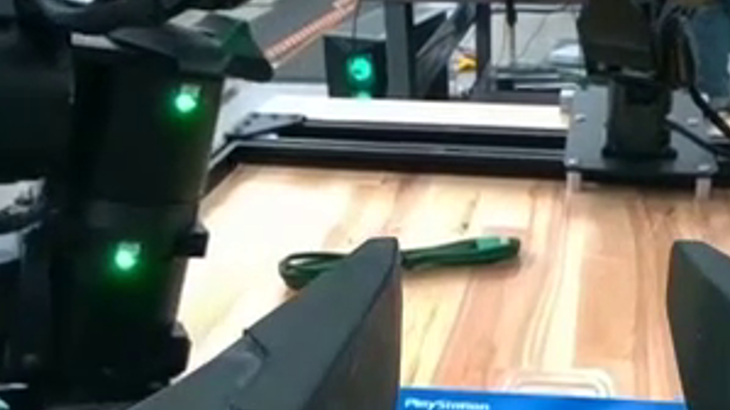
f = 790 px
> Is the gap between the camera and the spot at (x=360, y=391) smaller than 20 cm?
yes
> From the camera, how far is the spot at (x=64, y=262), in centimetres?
I'd say 27.2 cm.
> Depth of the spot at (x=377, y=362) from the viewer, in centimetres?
I'd say 8.8 cm.
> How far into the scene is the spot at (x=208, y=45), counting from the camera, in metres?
The camera is 0.259 m from the spot at (x=208, y=45).
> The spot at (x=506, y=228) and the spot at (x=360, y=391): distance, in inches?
roughly 20.9 in
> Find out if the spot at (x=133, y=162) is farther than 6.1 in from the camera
yes
